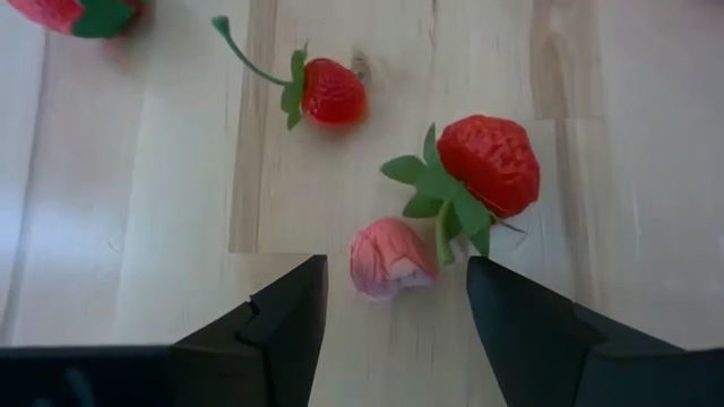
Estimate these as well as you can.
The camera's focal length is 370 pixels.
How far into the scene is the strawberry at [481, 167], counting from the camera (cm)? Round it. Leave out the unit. 10
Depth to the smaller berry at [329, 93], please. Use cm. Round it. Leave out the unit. 12
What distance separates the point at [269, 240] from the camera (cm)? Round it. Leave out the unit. 13
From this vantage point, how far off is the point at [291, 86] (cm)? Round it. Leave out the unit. 12
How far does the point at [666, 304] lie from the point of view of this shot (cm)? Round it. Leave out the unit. 11
